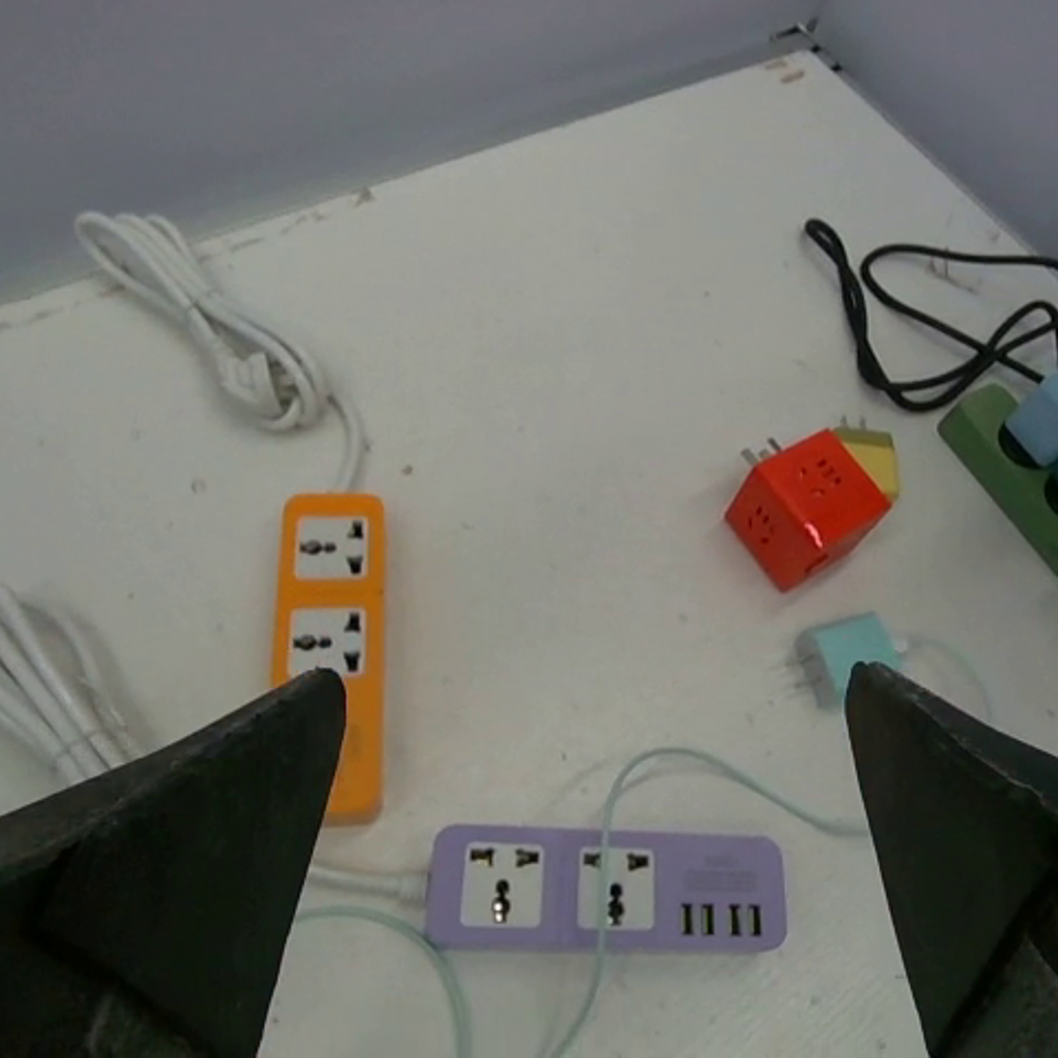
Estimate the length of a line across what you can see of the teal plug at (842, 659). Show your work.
Real size ≈ 4.8 cm
Edges: (808, 676), (888, 639)
Apparent size = √((888 − 808)² + (676 − 639)²) = 88 px
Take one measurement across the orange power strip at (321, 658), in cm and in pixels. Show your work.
Real size ≈ 4.8 cm
Edges: (274, 658), (382, 659)
Apparent size = √((382 − 274)² + (659 − 658)²) = 108 px
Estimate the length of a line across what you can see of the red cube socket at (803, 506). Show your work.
Real size ≈ 7.7 cm
Edges: (747, 549), (856, 466)
Apparent size = √((856 − 747)² + (549 − 466)²) = 137 px
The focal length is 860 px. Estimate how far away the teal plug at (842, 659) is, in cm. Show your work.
Distance = focal length × real size ÷ apparent size = 860 × 4.8 ÷ 88 = 46.9 cm
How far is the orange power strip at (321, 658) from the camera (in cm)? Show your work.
Distance = focal length × real size ÷ apparent size = 860 × 4.8 ÷ 108 = 38.2 cm
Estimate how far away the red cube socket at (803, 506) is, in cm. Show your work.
Distance = focal length × real size ÷ apparent size = 860 × 7.7 ÷ 137 = 48.3 cm
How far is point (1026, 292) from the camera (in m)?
0.68
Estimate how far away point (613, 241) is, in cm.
60.3
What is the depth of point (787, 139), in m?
0.70
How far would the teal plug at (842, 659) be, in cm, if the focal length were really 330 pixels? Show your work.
Distance = focal length × real size ÷ apparent size = 330 × 4.8 ÷ 88 = 18.0 cm
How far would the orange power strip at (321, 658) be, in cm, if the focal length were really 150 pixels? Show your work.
Distance = focal length × real size ÷ apparent size = 150 × 4.8 ÷ 108 = 6.7 cm
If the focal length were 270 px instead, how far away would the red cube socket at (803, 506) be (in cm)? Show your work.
Distance = focal length × real size ÷ apparent size = 270 × 7.7 ÷ 137 = 15.2 cm
